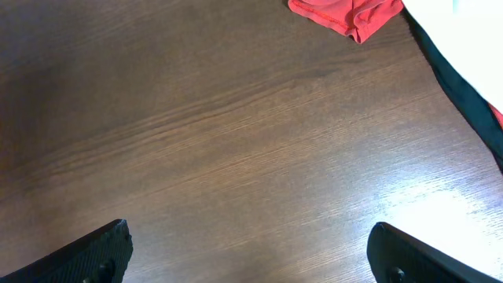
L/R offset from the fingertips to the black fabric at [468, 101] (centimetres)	29 to the right
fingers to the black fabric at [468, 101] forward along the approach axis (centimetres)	26
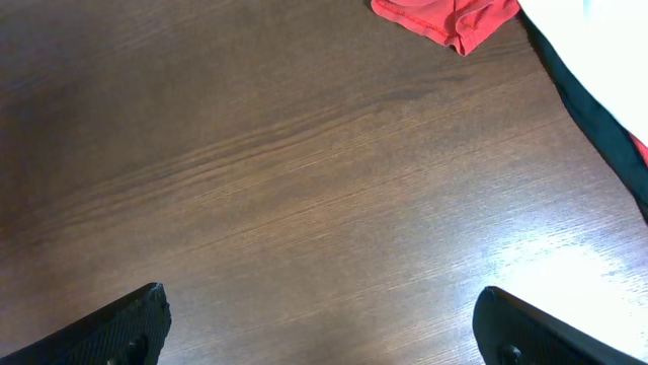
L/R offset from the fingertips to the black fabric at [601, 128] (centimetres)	29 to the right
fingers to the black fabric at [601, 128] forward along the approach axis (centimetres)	26
